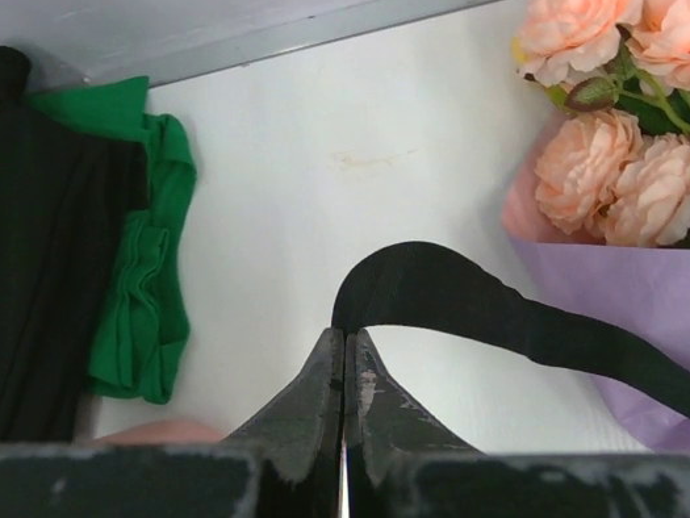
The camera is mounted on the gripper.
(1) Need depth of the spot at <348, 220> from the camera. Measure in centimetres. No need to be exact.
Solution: Around 37 cm.
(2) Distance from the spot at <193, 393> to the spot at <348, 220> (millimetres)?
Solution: The distance is about 154 mm.
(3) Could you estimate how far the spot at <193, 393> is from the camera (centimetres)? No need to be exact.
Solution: Roughly 38 cm.
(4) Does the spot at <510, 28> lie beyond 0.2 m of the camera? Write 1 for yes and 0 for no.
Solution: 1
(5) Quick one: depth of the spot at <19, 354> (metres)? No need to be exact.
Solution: Estimated at 0.35 m.
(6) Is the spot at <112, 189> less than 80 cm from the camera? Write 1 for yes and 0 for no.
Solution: 1
